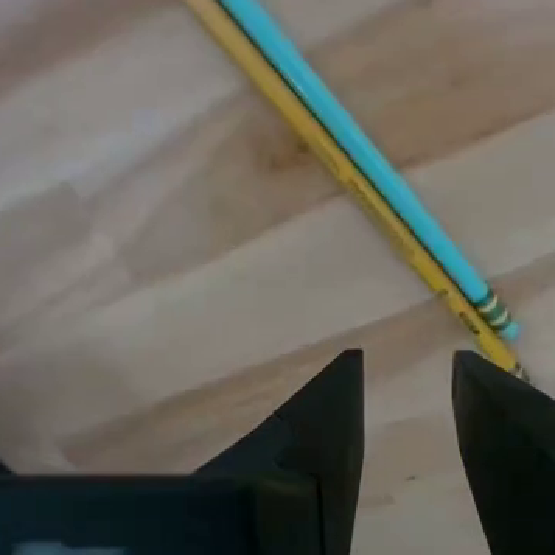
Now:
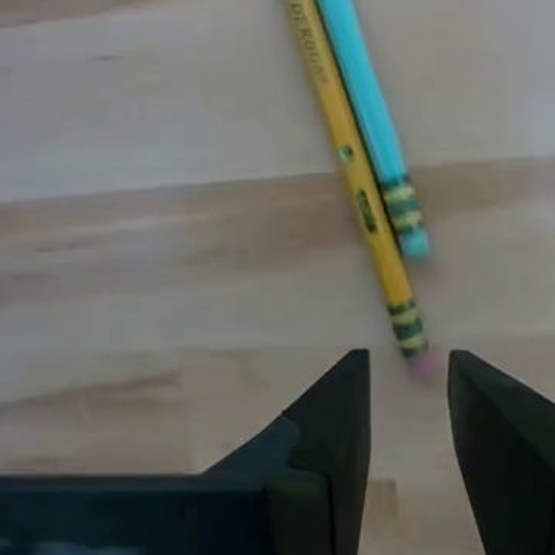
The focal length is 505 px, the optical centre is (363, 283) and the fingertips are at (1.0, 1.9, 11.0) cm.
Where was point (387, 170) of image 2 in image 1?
[476, 294]
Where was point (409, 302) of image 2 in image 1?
[515, 366]
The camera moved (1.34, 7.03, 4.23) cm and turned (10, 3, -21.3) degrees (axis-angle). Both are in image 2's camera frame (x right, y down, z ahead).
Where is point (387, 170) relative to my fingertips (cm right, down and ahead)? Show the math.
In image 1: (476, 294)
Lens distortion: small
With the camera's turn undone = (476, 294) rotated by (-10, -3, 21.3) degrees = (423, 417)
Disparity in y = 417 - 170 = 247 px
Pixels from centre = 417 - 283 = 134 px
Depth = (focal length × move down - pixels from centre × move ahead) / disparity = (505 × 7.03 - 134 × 4.23) / 247 = (3550.15 - 566.82) / 247 = 2983.33 / 247 = 12.1 cm
Right of the camera = (x - centre x) × depth / focal length = (387 - 363) × 12.1 / 505 = 0.6 cm
Down from the camera = (y - centre y) × depth / focal length = (170 - 283) × 12.1 / 505 = -2.7 cm
Offset = (right, down, depth) - fingertips = (0.6, -2.7, 12.1) - (1.0, 1.9, 11.0) = (-0.4, -4.6, 1.1) cm
Would the fingertips close on that exact spot? no
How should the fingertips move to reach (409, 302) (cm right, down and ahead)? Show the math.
In image 1: (515, 366)
Lens distortion: small
With the camera's turn undone = (515, 366) rotated by (-10, -3, 21.3) degrees = (436, 504)
Disparity in y = 504 - 302 = 202 px
Pixels from centre = 504 - 283 = 221 px
Depth = (focal length × move down - pixels from centre × move ahead) / disparity = (505 × 7.03 - 221 × 4.23) / 202 = (3550.15 - 934.83) / 202 = 2615.32 / 202 = 12.9 cm
Right of the camera = (x - centre x) × depth / focal length = (409 - 363) × 12.9 / 505 = 1.2 cm
Down from the camera = (y - centre y) × depth / focal length = (302 - 283) × 12.9 / 505 = 0.5 cm
Offset = (right, down, depth) - fingertips = (1.2, 0.5, 12.9) - (1.0, 1.9, 11.0) = (0.2, -1.4, 1.9) cm
Would the fingertips close on that exact spot? no
